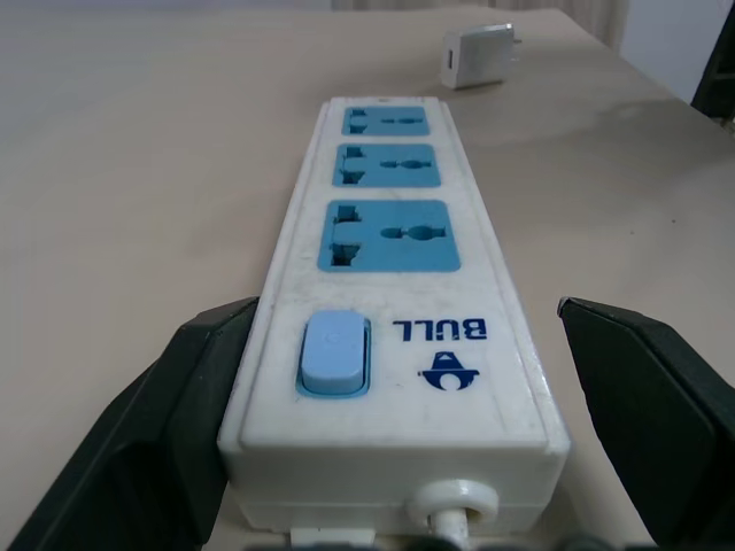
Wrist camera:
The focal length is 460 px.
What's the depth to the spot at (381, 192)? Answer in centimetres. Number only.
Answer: 14.1
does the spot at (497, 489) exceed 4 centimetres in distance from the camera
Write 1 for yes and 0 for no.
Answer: 1
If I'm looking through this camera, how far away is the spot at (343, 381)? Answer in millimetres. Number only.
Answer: 80
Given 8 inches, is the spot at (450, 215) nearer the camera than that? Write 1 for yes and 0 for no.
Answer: 1
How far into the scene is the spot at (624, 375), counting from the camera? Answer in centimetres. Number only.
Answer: 7.6
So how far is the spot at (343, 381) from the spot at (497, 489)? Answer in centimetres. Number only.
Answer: 3.4
